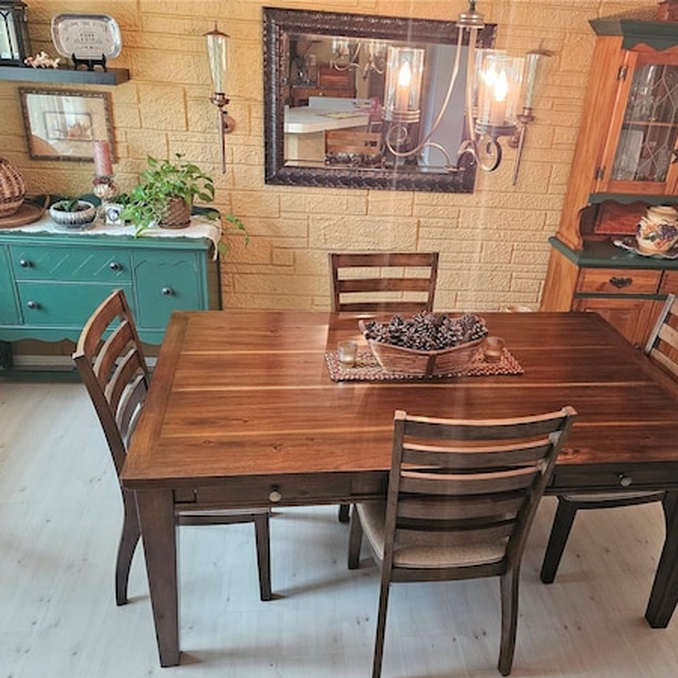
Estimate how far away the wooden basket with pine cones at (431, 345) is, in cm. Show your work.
Endpoints: (369, 349), (489, 337)
Physical size ≈ 36.3 cm
Apparent size = √((489 - 369)² + (349 - 337)²) = 121 px
Focal length ≈ 620 px
Distance from the camera = focal length · physical size / apparent size = 620 · 36.3 / 121 = 186.0 cm
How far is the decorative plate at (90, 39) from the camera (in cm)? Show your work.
Endpoints: (51, 36), (121, 38)
Physical size ≈ 30.0 cm
Apparent size = √((121 - 51)² + (38 - 36)²) = 70 px
Distance from the camera = focal length · physical size / apparent size = 620 · 30.0 / 70 = 265.7 cm
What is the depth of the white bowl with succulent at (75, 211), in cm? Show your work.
Endpoints: (48, 213), (97, 213)
Physical size ≈ 21.4 cm
Apparent size = 97 - 48 = 49 px
Distance from the camera = focal length · physical size / apparent size = 620 · 21.4 / 49 = 270.8 cm
